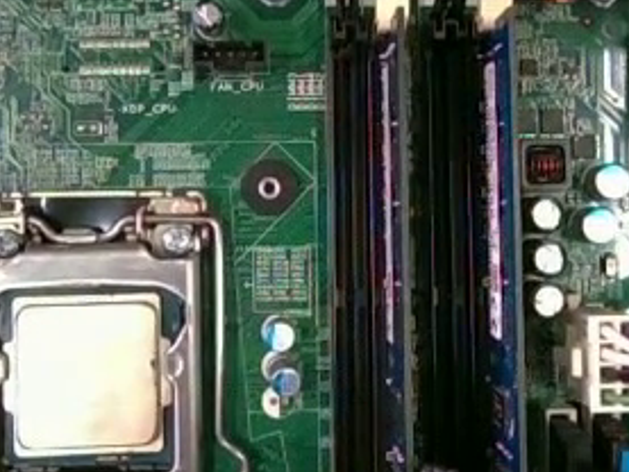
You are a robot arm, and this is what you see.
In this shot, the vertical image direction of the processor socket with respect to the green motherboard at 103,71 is down.
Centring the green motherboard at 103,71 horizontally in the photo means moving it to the right.
